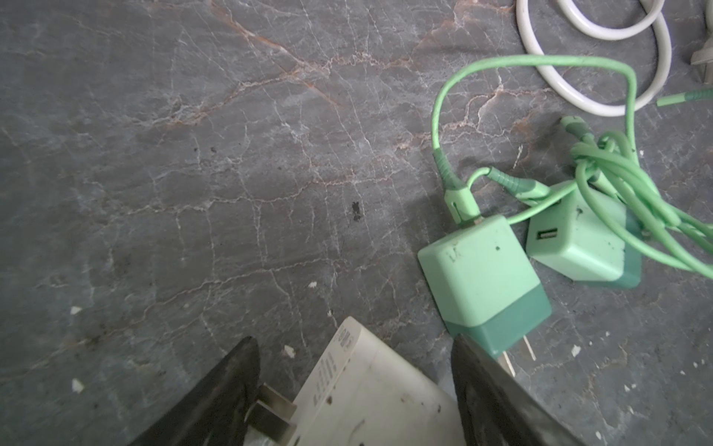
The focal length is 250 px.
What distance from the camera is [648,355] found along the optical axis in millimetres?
148

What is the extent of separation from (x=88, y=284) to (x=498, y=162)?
204 mm

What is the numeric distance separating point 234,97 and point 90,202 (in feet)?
0.233

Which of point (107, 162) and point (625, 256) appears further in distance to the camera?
point (625, 256)

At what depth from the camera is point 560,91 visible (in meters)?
0.173

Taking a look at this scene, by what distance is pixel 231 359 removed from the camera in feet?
0.257

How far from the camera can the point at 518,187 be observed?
0.133 metres

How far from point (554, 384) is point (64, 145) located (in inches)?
9.86

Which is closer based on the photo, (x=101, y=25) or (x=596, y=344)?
(x=101, y=25)

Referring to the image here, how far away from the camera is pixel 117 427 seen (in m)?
0.088

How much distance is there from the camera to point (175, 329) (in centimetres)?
9.8

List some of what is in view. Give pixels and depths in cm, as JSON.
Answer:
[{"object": "white plug", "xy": [370, 389], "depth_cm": 8.3}]

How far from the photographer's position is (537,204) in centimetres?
13.1

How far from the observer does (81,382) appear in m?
0.088

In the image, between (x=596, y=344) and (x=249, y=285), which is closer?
(x=249, y=285)

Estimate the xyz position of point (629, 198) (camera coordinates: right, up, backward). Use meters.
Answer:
(0.125, 0.005, -0.114)

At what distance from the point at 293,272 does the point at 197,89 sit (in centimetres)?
9.3

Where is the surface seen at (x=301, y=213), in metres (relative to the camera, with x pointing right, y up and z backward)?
(-0.026, -0.001, -0.118)
